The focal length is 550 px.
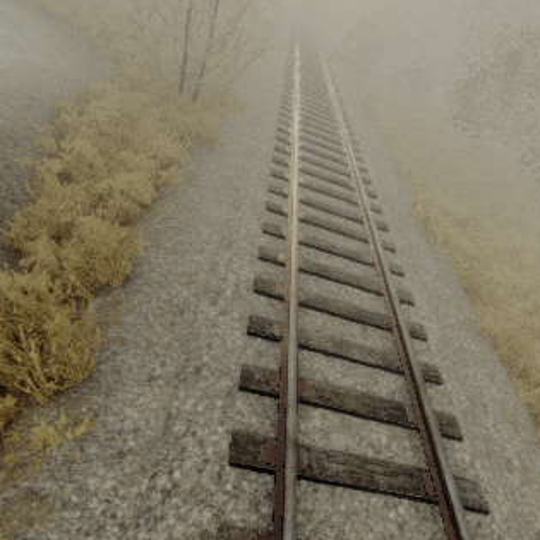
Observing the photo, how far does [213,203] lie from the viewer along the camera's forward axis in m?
9.83

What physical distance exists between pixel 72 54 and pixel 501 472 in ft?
55.6

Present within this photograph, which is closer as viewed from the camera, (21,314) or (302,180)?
(21,314)

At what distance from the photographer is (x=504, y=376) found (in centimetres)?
756

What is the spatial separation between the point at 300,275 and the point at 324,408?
2.90 m

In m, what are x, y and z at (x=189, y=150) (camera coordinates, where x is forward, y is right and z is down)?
(12.65, -1.59, -2.51)

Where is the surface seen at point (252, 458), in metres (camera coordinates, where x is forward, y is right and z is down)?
(4.61, -0.12, 1.61)

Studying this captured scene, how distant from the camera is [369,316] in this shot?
7459 mm

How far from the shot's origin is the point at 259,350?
6.12 m

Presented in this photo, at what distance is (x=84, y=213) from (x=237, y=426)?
5210mm

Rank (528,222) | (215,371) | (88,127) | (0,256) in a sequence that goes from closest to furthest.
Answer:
1. (215,371)
2. (0,256)
3. (88,127)
4. (528,222)

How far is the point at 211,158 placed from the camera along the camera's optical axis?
1197cm

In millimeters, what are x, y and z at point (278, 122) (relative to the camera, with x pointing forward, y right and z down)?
(16071, 388, -4053)

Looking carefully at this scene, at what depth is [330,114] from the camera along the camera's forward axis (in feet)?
64.8

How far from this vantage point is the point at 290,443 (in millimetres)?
4627

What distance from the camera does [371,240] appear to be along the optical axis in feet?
32.8

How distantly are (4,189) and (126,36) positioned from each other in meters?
6.56

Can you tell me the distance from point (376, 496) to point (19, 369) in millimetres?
3481

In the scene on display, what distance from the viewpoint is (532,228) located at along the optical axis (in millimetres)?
17001

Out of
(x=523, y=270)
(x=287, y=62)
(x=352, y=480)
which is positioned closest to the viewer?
(x=352, y=480)

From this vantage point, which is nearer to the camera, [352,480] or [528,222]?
[352,480]

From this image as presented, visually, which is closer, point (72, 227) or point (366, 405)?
point (366, 405)

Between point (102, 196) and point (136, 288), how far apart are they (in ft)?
11.0
